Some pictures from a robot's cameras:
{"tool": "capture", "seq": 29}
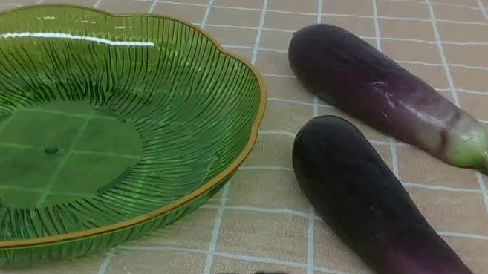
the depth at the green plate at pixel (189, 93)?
Approximately 432mm
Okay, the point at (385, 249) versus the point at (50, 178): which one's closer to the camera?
The point at (385, 249)
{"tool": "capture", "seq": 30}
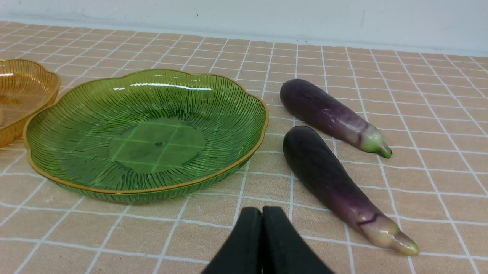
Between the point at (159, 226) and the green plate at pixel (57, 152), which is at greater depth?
The green plate at pixel (57, 152)
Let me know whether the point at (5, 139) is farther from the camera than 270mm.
Yes
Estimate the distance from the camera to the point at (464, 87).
Approximately 562mm
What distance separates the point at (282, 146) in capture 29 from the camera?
Approximately 416mm
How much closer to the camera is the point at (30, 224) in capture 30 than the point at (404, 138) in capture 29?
124mm
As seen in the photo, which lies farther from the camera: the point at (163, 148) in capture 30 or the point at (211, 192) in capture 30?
The point at (163, 148) in capture 30
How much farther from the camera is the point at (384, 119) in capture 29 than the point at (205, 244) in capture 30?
138mm
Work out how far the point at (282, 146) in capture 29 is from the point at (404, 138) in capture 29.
Approximately 76mm
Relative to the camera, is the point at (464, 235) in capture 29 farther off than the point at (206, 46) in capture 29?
No
